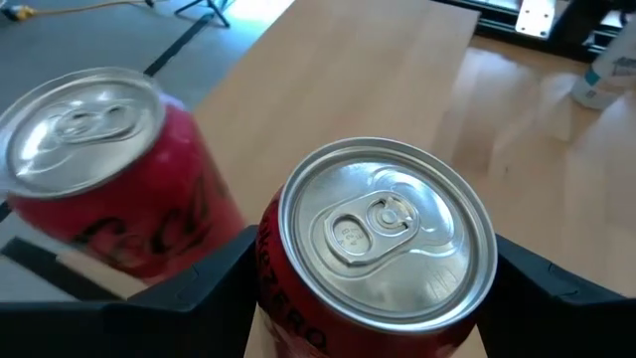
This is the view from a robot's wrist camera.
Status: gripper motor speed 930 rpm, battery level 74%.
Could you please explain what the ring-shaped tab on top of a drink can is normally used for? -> It is normally used to open the can so that the drink can be poured or sipped.
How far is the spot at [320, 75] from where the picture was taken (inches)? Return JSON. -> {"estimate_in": 11.8}
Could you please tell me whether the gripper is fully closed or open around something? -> Open around something
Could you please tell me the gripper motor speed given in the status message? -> 930 rpm
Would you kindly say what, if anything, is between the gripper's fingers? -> A red soda can
